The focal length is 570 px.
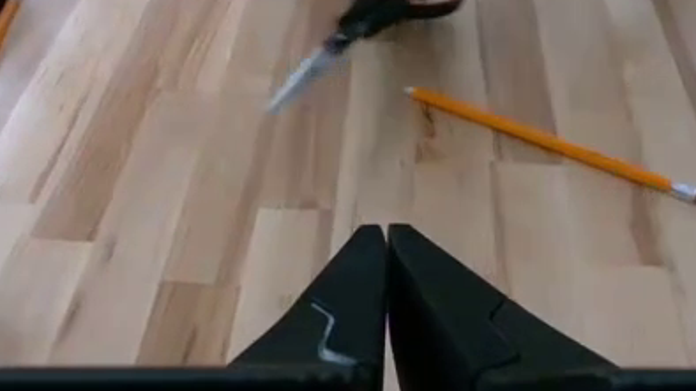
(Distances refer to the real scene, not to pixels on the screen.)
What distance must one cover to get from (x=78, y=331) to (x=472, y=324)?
280mm

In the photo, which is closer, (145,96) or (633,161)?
(633,161)

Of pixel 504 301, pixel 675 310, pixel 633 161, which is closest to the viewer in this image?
pixel 504 301

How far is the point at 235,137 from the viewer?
36.4 centimetres

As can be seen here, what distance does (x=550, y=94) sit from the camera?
0.378m

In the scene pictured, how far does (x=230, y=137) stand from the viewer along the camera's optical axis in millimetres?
364

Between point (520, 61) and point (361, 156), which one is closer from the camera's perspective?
point (361, 156)

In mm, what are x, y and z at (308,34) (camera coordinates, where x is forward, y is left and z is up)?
(416, 29, 119)

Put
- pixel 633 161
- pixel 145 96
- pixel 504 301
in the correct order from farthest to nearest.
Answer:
1. pixel 145 96
2. pixel 633 161
3. pixel 504 301

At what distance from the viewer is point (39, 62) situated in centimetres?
40.6

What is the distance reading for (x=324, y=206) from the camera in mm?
335

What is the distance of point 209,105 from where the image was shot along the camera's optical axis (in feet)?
1.247

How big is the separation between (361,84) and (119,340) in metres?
0.216

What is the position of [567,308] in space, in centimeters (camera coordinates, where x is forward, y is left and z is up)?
(29.9, -11.3, -5.8)

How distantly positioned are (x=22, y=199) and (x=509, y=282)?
0.943ft

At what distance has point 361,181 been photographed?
34.4 cm

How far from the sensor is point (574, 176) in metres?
0.342

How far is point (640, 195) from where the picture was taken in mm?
335

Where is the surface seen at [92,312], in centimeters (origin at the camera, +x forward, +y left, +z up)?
(30.3, 13.4, -6.1)

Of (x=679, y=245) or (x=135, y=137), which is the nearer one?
(x=679, y=245)

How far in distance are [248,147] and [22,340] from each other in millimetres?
161

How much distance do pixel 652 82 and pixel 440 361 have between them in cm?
37.9

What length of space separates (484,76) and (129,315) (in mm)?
267
